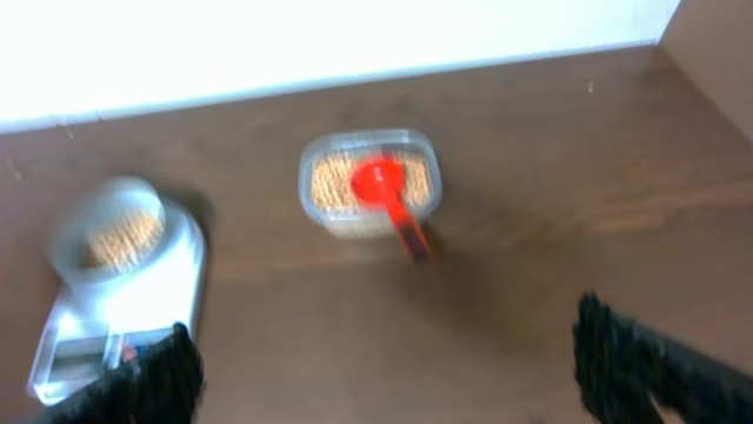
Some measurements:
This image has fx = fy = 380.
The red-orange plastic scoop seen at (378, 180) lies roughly 0.37 m from the fingertips.
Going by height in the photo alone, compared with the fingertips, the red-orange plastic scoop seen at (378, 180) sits higher.
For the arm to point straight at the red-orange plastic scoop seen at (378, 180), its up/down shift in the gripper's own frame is 0.09 m down.
